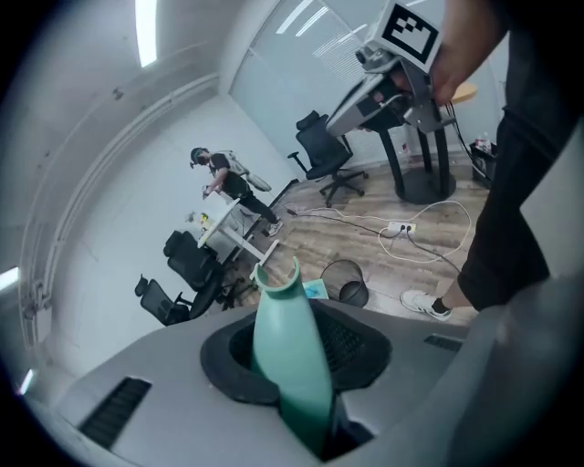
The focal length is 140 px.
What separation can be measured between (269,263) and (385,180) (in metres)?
1.660

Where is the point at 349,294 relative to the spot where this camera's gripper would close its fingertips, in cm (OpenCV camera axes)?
(36.6, 34.4, 71.4)

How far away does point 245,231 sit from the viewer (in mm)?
2726

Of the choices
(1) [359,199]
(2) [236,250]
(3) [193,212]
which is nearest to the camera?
(1) [359,199]

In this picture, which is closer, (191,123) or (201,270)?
(201,270)

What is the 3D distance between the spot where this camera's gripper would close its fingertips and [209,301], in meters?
1.332

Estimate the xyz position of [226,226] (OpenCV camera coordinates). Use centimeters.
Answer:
(-67.8, -7.4, 135.4)

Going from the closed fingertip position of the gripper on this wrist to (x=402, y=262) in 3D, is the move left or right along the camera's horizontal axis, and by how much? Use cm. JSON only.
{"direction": "right", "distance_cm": 69.5}

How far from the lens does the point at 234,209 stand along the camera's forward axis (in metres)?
2.510

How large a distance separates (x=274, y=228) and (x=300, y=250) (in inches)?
30.50

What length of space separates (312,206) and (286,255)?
0.817 metres

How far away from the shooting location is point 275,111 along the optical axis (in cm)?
184.4

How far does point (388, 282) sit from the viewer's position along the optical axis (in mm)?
719

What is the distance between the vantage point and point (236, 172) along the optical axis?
1.593 metres

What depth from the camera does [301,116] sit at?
1708 mm

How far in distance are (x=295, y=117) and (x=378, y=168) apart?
1465mm

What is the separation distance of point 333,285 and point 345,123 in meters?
0.852

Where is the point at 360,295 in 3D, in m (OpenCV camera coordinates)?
(0.360, 0.326, 0.641)

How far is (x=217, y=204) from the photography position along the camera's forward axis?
1342 millimetres

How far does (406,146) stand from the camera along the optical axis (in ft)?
3.793

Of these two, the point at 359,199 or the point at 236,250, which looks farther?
the point at 236,250

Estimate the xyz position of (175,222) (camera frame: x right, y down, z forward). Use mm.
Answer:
(-1960, -197, 1918)

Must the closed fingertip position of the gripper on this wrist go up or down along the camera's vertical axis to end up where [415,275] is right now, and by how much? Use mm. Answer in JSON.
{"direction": "down", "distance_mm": 194}

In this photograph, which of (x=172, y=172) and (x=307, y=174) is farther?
(x=172, y=172)

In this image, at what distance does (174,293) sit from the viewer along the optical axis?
1.954 m

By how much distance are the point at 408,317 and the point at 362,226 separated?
782 mm

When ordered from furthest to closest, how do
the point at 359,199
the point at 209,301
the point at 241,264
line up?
the point at 241,264
the point at 359,199
the point at 209,301
